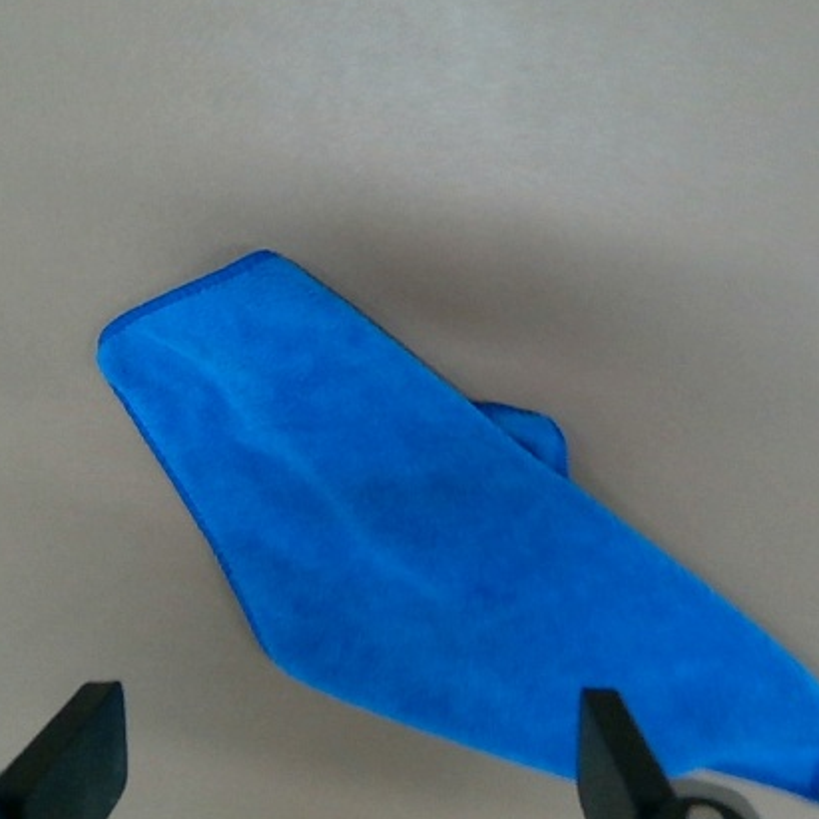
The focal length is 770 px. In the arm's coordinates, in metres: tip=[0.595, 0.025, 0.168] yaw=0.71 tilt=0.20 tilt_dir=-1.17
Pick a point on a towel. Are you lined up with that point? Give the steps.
Towel: pixel (445, 550)
Spot straight below the gripper: (402, 449)
Offset right in the image ≈ 0.017 m
Offset up in the image ≈ -0.048 m
Image right, in the arm's axes = (cos(yaw), sin(yaw)) = (cos(0.71), sin(0.71)) = (0.758, 0.652)
Image up, in the arm's axes = (-sin(yaw), cos(yaw)) = (-0.652, 0.758)
Move = offset right · image right + offset up · image up = 0.017 · (0.758, 0.652) + (-0.048) · (-0.652, 0.758) = (0.044, -0.025) m
New position = tip + move = (0.595, 0.025) + (0.044, -0.025) = (0.639, 0.000) m
Length of the move = √(0.044² + (-0.025)²) = 0.051 m
Lined up (within 0.02 m)? 0.051 ≥ 0.02, so no
